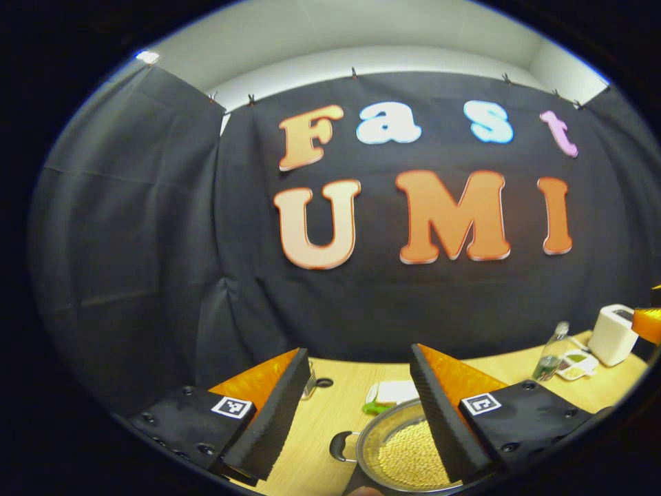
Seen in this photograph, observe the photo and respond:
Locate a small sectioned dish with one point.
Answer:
(574, 365)

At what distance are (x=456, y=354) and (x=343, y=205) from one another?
700 millimetres

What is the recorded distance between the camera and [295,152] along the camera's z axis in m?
0.777

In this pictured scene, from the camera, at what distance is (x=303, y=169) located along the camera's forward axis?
759 mm

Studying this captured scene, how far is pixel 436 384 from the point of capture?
87 millimetres

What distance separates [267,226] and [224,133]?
0.684 meters

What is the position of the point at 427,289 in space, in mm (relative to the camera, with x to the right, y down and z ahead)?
(298, 147, 620)

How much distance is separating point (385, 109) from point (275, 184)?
0.539 m

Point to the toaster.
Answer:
(611, 334)

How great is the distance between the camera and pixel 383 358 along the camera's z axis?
2.250 feet

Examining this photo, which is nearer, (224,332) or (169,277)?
(169,277)

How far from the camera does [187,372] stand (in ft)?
1.764

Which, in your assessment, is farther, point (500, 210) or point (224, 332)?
point (224, 332)

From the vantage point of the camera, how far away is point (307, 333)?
787mm

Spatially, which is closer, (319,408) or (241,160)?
(319,408)

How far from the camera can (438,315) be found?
0.612 meters

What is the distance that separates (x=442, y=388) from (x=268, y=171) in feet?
3.008

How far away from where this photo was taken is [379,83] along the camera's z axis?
0.665m

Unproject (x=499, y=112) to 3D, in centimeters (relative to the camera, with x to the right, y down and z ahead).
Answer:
(61.2, -58.6, 47.8)

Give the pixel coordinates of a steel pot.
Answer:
(369, 446)
